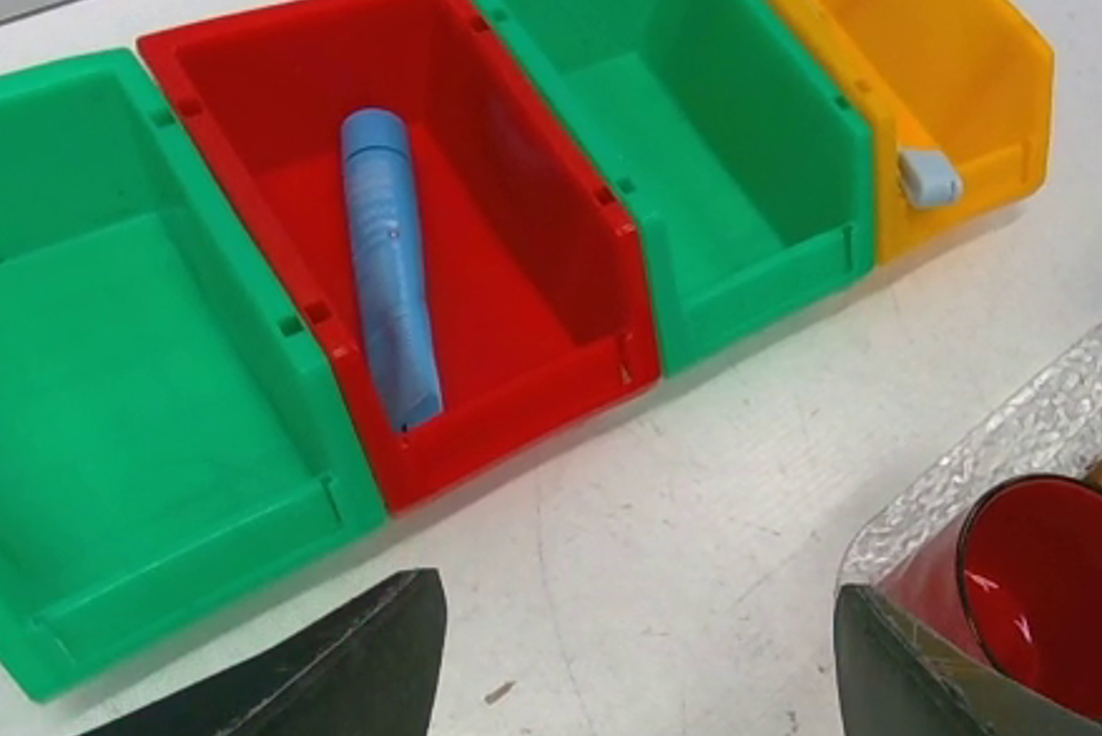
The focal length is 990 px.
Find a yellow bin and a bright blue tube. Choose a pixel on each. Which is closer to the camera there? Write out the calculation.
Yellow bin: pixel (942, 64), depth ≈ 49.9 cm
Bright blue tube: pixel (380, 182), depth ≈ 39.0 cm
Depths: 39.0 < 49.9
Closer: bright blue tube
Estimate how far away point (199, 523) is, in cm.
35.2
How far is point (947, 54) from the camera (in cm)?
49.4
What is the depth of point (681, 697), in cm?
37.7
